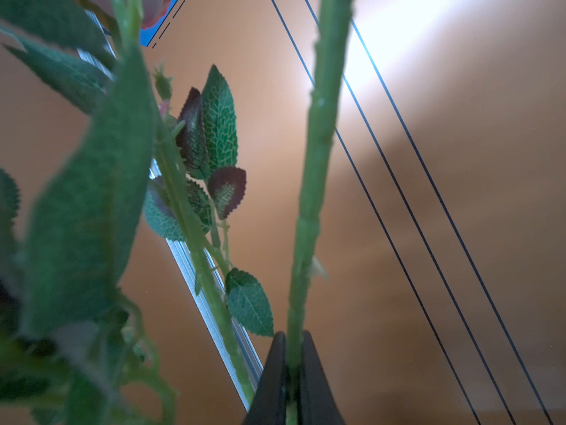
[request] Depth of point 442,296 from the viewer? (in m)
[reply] 0.295 meters
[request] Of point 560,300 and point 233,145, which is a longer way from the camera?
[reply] point 560,300
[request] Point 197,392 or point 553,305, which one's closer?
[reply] point 553,305
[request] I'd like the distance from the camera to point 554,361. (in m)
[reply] 0.254 meters
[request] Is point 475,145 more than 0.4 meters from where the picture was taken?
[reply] nope
